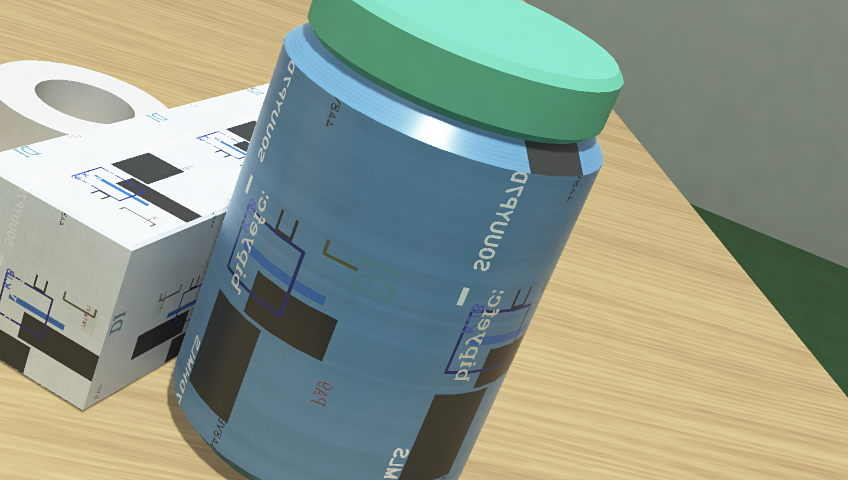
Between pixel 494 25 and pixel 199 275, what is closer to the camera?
pixel 494 25

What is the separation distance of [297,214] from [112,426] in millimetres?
71

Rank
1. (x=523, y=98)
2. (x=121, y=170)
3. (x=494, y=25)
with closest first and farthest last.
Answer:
1. (x=523, y=98)
2. (x=494, y=25)
3. (x=121, y=170)

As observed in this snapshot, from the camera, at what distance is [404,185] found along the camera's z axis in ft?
0.83

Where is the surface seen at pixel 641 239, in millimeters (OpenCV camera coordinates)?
(93, 0, 544)

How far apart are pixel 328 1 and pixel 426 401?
0.289ft

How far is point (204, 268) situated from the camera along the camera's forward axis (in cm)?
31.5

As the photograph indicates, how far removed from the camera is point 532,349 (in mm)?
408

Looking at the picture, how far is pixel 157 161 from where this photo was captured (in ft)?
1.05

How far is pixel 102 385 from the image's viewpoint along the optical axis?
29.4cm

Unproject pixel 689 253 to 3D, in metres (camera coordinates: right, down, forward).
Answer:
(0.115, 0.006, 0.551)

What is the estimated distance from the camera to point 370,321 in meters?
0.27

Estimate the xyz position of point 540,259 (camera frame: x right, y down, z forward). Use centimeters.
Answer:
(2.5, 0.4, 27.5)

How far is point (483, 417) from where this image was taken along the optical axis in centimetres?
29.9

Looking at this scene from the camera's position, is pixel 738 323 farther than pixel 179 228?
Yes

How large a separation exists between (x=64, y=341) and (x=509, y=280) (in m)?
0.10

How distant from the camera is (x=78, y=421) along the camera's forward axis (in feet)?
0.94

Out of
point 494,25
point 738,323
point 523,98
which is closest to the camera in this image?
point 523,98

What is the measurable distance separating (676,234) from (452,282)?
12.71 inches

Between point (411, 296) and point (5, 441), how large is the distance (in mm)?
93

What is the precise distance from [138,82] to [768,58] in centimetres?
329.8

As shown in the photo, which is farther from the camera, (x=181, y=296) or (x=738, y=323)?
(x=738, y=323)

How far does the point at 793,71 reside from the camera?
3578mm
